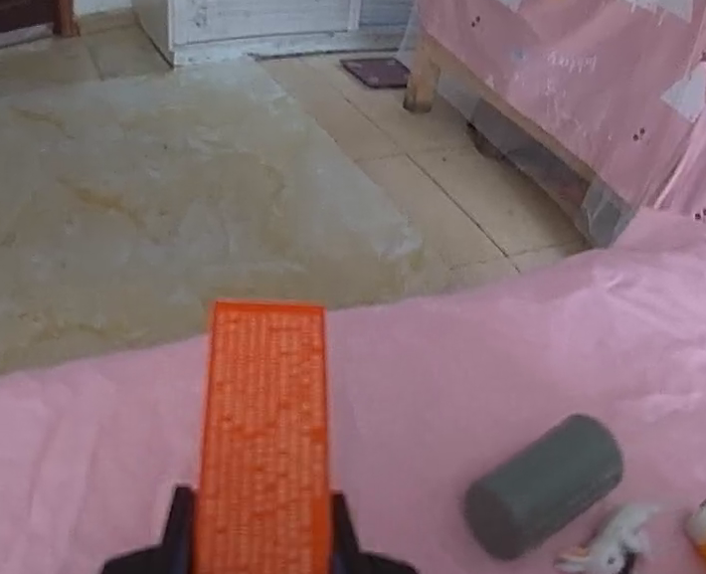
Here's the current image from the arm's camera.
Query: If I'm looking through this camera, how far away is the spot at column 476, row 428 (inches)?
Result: around 8.1 inches
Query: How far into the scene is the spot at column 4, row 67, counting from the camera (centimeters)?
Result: around 208.5 centimeters
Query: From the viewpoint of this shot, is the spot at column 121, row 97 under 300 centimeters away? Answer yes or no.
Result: yes
